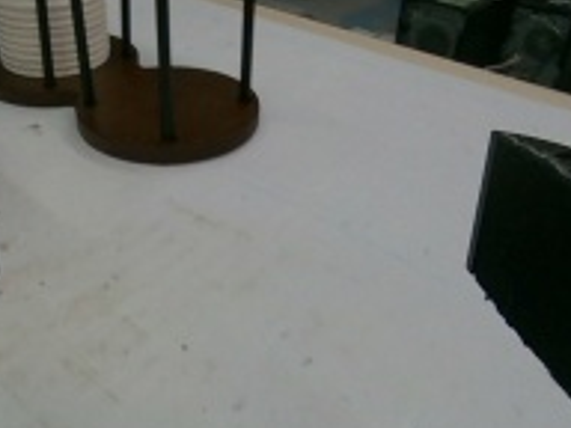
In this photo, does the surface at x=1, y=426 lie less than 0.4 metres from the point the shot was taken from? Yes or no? Yes.
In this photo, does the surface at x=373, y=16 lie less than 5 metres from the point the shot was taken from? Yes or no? Yes.
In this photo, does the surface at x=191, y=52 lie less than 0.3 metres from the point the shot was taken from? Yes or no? No.
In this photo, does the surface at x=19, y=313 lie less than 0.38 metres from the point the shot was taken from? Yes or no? Yes.
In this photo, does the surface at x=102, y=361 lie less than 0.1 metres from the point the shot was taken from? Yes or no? No.
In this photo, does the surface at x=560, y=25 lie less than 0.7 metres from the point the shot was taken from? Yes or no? No.
